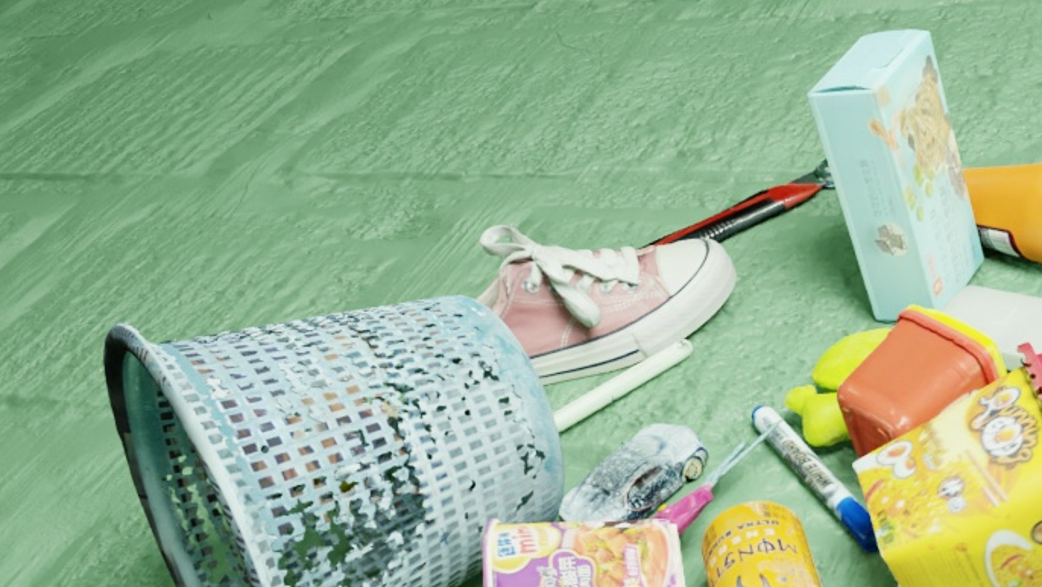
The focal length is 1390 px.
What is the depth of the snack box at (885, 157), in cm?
88.5
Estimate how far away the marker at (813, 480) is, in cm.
82.3
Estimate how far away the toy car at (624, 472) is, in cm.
85.0
